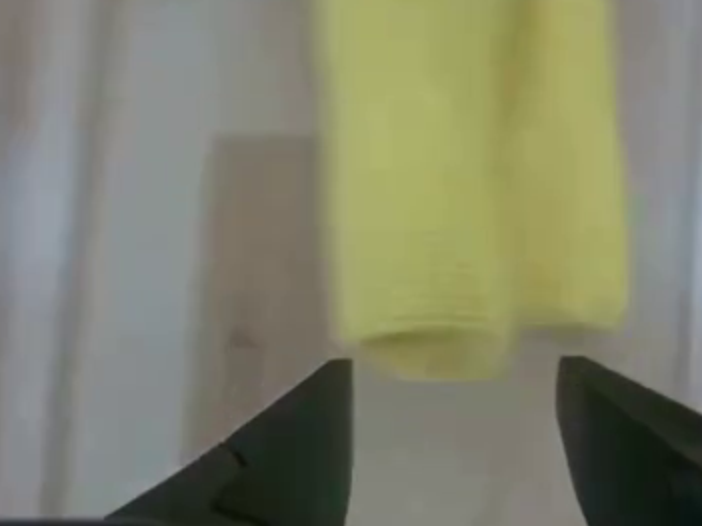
Q: how much distance between gripper fingers and the yellow towel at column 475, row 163
[A] 12 cm [B] 26 cm [C] 5 cm [D] 3 cm
A: [C]
